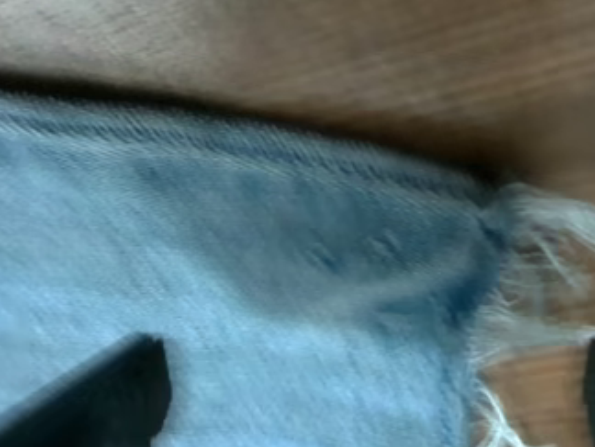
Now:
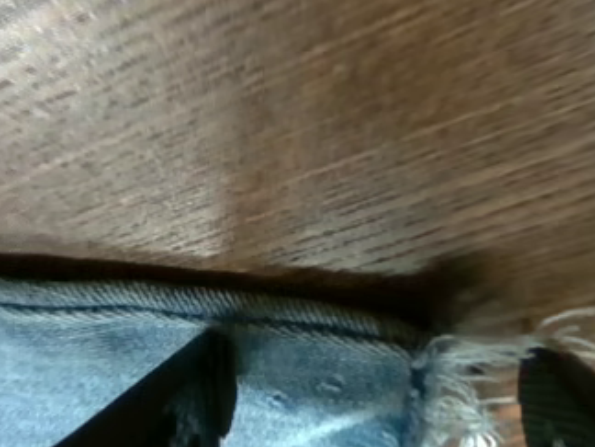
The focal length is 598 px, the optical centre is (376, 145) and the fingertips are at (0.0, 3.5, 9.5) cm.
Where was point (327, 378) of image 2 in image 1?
[375, 232]
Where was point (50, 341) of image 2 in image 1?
[77, 166]
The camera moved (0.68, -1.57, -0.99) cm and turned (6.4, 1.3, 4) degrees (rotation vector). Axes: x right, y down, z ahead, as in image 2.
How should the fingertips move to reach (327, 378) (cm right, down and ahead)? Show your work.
In image 1: (375, 232)
Lens distortion: small
Corrected for the turn = (375, 232) rotated by (-6.4, -1.3, -4) degrees = (370, 302)
Parallax in y = 302 - 378 = -76 px
Pixels from centre = 302 - 145 = 157 px
Depth = (focal length * move down - pixels from centre * move ahead) / parallax = (598 * (-1.57) - 157 * (-0.99)) / (-76) = (-938.86 - (-155.43)) / (-76) = -783.43 / (-76) = 10.3 cm
Right of the camera = (x - centre x) * depth / focal length = (327 - 376) * 10.3 / 598 = -0.8 cm
Down from the camera = (y - centre y) * depth / focal length = (378 - 145) * 10.3 / 598 = 4.0 cm
From the fingertips = (right, down, depth) - fingertips = (-0.8, 4.0, 10.3) - (0.0, 3.5, 9.5) = (-0.8, 0.5, 0.8) cm
Is that point where the fingertips would close? maybe
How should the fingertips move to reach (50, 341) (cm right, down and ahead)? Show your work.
In image 1: (77, 166)
Lens distortion: small
Corrected for the turn = (77, 166) rotated by (-6.4, -1.3, -4) degrees = (61, 256)
Parallax in y = 256 - 341 = -85 px
Pixels from centre = 256 - 145 = 111 px
Depth = (focal length * move down - pixels from centre * move ahead) / parallax = (598 * (-1.57) - 111 * (-0.99)) / (-85) = (-938.86 - (-109.89)) / (-85) = -828.97 / (-85) = 9.8 cm
Right of the camera = (x - centre x) * depth / focal length = (50 - 376) * 9.8 / 598 = -5.3 cm
Down from the camera = (y - centre y) * depth / focal length = (341 - 145) * 9.8 / 598 = 3.2 cm
From the fingertips = (right, down, depth) - fingertips = (-5.3, 3.2, 9.8) - (0.0, 3.5, 9.5) = (-5.3, -0.3, 0.3) cm
Is that point where the fingertips would close? no
